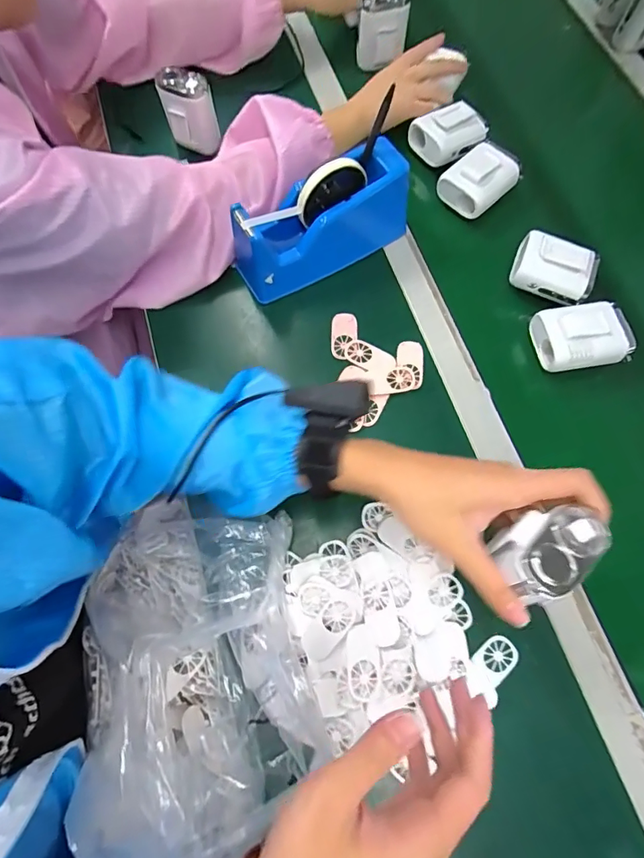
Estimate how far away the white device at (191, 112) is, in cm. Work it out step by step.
Endpoints: (175, 67), (207, 157)
Real size ≈ 11.9 cm
Size in the image = √((207 - 175)² + (157 - 67)²) = 96 px
Focal length ≈ 450 px
Depth = focal length × real size / size in the image = 450 × 11.9 / 96 = 55.8 cm
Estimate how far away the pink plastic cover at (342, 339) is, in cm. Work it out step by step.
Endpoints: (345, 312), (343, 360)
Real size ≈ 5.5 cm
Size in the image = √((345 - 343)² + (360 - 312)²) = 48 px
Depth = focal length × real size / size in the image = 450 × 5.5 / 48 = 51.6 cm
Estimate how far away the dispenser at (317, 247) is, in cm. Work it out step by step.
Endpoints: (235, 262), (409, 181)
Real size ≈ 21.5 cm
Size in the image = √((409 - 235)² + (262 - 181)²) = 192 px
Depth = focal length × real size / size in the image = 450 × 21.5 / 192 = 50.4 cm
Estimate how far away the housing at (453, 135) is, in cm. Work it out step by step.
Endpoints: (412, 151), (481, 116)
Real size ≈ 9.8 cm
Size in the image = √((481 - 412)² + (151 - 116)²) = 77 px
Depth = focal length × real size / size in the image = 450 × 9.8 / 77 = 57.3 cm
